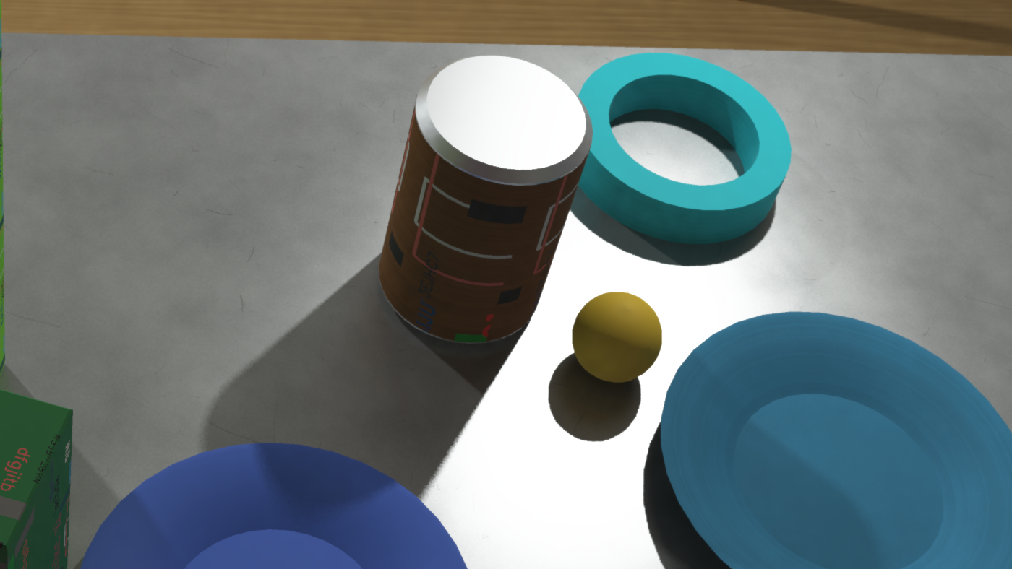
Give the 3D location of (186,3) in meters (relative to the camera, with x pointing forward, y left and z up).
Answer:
(1.869, 0.330, 0.291)

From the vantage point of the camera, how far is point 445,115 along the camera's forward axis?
2.385ft

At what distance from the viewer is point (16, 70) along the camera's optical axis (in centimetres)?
84.9

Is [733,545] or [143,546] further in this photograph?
[733,545]

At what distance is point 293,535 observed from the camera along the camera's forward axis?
70.9 centimetres

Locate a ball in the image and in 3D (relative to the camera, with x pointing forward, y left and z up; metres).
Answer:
(616, 336), at (0.769, -0.047, -0.022)

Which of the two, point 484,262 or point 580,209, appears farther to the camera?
point 580,209

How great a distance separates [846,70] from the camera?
0.973m

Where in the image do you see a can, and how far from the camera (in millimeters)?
(482,197), 721 millimeters

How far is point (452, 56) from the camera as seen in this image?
3.008ft

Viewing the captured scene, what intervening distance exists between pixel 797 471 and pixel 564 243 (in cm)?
15.6

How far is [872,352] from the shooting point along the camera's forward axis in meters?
0.822

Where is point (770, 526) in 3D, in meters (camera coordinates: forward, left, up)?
(0.758, -0.111, -0.102)

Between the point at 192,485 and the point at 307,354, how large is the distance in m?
0.093

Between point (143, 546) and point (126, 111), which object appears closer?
point (143, 546)

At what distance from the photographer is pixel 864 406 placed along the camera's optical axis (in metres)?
0.812

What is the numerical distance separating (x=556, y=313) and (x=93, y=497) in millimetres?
226

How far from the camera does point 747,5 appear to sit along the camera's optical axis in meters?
2.054

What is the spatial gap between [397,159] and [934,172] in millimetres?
282
